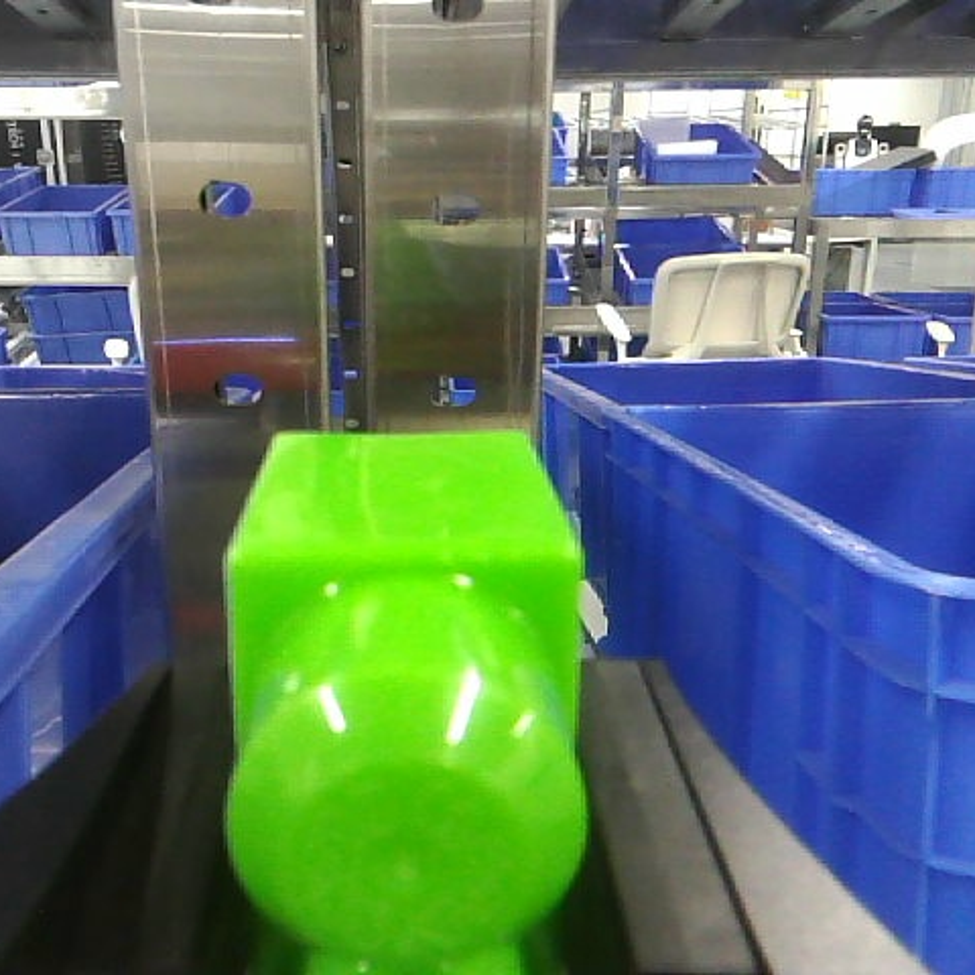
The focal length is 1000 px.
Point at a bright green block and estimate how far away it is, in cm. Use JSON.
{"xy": [407, 803], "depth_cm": 7.7}
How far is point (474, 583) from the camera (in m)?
0.089
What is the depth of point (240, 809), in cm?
8.1
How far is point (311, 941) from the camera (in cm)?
8.1
